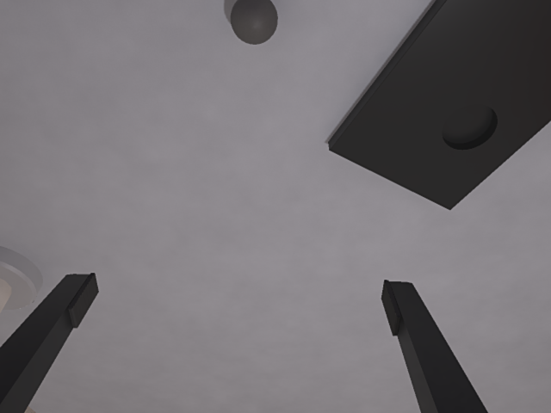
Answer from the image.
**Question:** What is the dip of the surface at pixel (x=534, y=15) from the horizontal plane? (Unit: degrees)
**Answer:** 0

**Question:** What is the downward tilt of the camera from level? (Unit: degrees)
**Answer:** 48

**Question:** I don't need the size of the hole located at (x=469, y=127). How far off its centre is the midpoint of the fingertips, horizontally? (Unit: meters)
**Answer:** 0.17

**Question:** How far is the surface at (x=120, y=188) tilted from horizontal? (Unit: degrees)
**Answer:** 0

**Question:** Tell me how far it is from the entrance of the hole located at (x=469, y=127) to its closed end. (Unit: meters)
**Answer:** 0.01

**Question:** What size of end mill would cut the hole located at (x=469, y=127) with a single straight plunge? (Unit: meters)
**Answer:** 0.04

